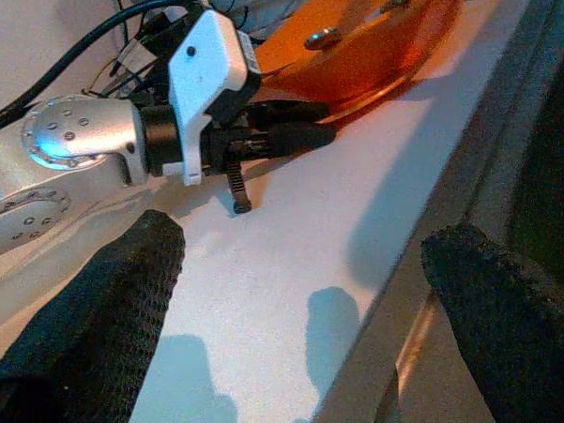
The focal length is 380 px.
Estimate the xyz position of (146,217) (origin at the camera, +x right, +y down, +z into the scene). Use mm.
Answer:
(-35, 1, 96)

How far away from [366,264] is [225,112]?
0.113 m

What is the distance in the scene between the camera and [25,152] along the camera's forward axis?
0.208m

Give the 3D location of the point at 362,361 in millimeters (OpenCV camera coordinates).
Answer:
(30, 55, 138)

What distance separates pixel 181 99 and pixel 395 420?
0.610 ft

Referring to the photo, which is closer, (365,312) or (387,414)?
(387,414)

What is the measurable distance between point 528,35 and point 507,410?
271 mm

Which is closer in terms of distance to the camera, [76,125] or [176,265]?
[176,265]

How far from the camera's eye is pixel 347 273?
17.5 centimetres

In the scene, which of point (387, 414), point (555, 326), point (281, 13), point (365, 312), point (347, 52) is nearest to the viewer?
point (555, 326)

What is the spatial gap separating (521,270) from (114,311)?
74mm

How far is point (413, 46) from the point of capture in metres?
0.264

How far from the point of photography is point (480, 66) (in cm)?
25.2

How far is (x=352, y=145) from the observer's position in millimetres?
254

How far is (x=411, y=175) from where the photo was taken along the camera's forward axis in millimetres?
205

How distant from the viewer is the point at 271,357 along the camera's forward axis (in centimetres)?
16.1

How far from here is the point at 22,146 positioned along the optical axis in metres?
0.209

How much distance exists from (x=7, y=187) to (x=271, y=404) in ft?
0.578

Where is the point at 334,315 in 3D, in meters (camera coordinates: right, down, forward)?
(0.023, 0.045, 0.161)

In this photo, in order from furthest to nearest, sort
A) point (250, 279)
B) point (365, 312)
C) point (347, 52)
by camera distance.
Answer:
1. point (347, 52)
2. point (250, 279)
3. point (365, 312)

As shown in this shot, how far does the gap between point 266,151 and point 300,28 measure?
0.176 m

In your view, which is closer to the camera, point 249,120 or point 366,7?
point 249,120

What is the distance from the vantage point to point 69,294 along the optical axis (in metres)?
0.065
